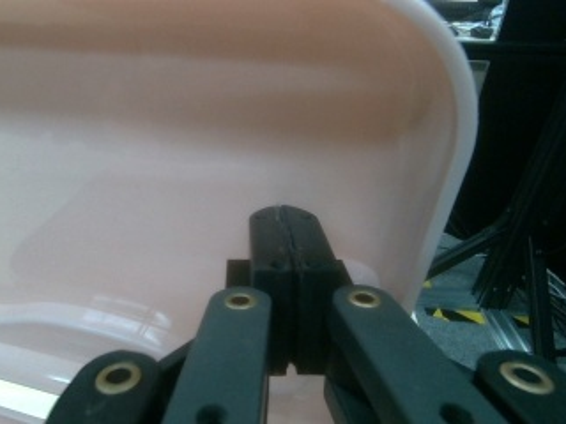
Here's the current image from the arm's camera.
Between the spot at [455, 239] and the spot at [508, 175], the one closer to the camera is the spot at [508, 175].
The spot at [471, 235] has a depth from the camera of 1299 millimetres.
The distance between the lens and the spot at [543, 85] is 1014 millimetres.
